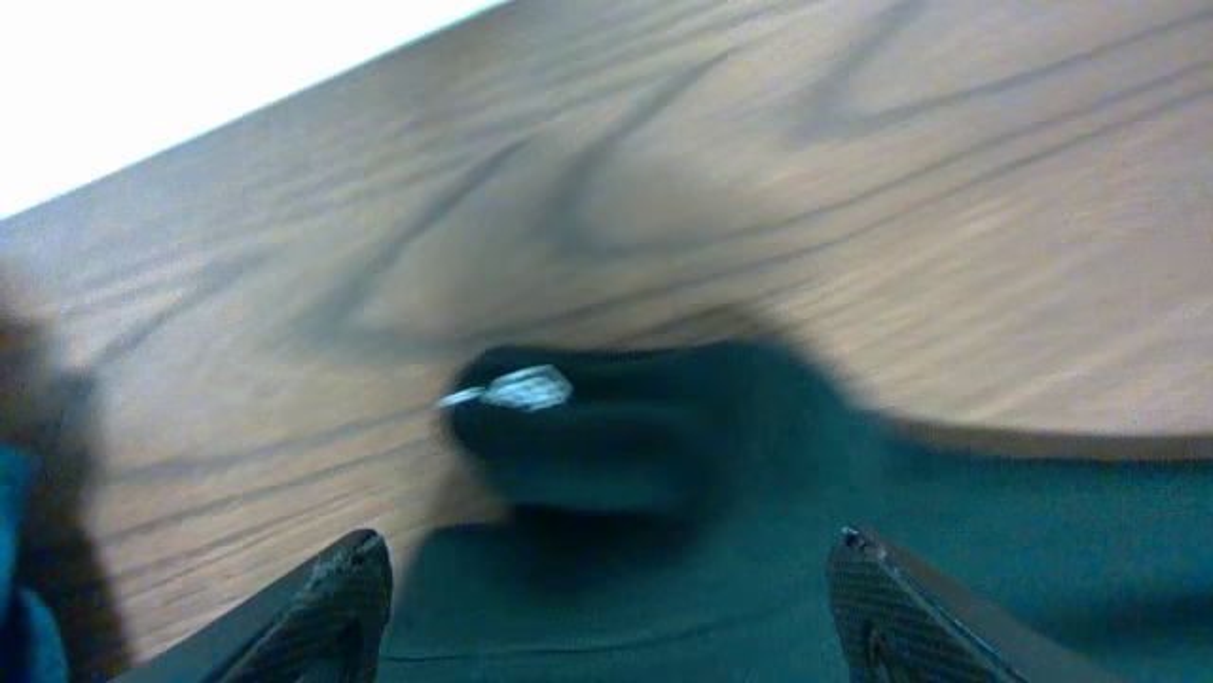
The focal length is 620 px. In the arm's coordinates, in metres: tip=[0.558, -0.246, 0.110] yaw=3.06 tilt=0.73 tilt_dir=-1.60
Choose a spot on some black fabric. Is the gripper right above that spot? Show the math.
Black fabric: at (685, 482)
Spot straight below the gripper: (621, 535)
Error right in the picture ≈ 0.021 m
Error up in the picture ≈ 0.017 m
Picture right, in the arm's axes = (cos(yaw), sin(yaw)) = (cos(3.06), sin(3.06)) = (-0.997, 0.082)
Picture up, in the arm's axes = (-sin(yaw), cos(yaw)) = (-0.082, -0.997)
Move = error right * picture right + error up * picture up = 0.021 * (-0.997, 0.082) + 0.017 * (-0.082, -0.997) = (-0.022, -0.015) m
Goal = tip + move = (0.558, -0.246) + (-0.022, -0.015) = (0.536, -0.261) m
Length of the move = sqrt((-0.022)^2 + (-0.015)^2) = 0.027 m
Lined up (within 0.02 m)? 0.027 >= 0.02, so no
